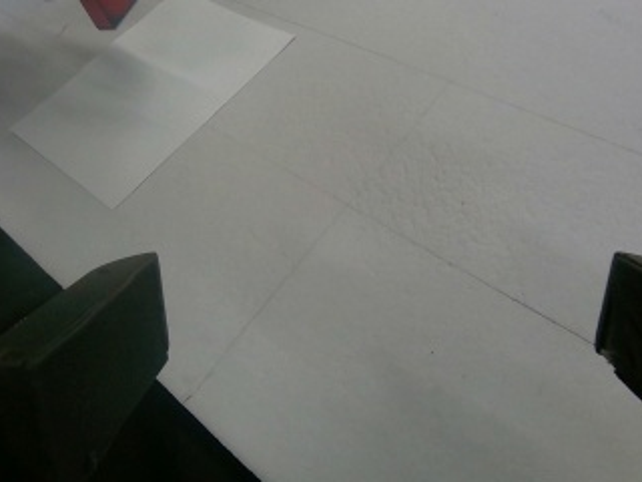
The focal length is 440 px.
1. Which is the more distant of the spot at pixel <297, 250> and the spot at pixel <534, 49>?
The spot at pixel <534, 49>.
2. Which is the more distant of the spot at pixel <332, 442> and the spot at pixel <380, 67>?
The spot at pixel <380, 67>.
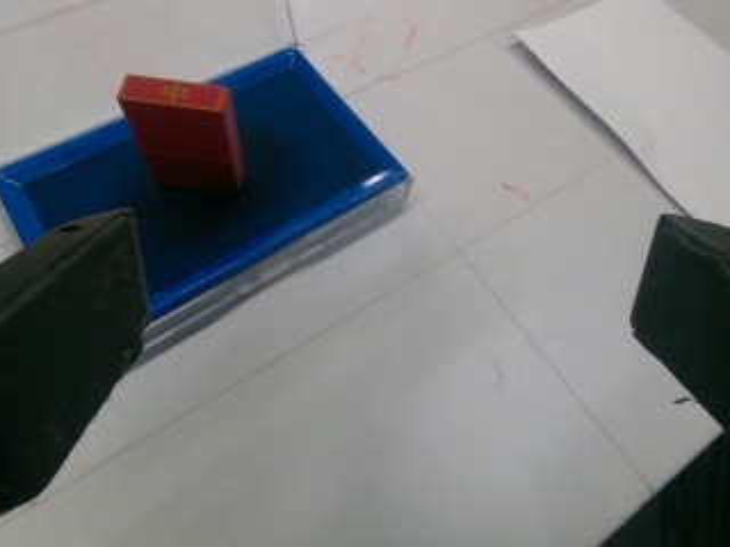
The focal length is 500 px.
3. Which is the more distant of the spot at pixel <587, 181> and the spot at pixel <345, 338>?
The spot at pixel <587, 181>.
4. Which is the more distant of the spot at pixel <156, 58> and the spot at pixel <370, 475>?
The spot at pixel <156, 58>.
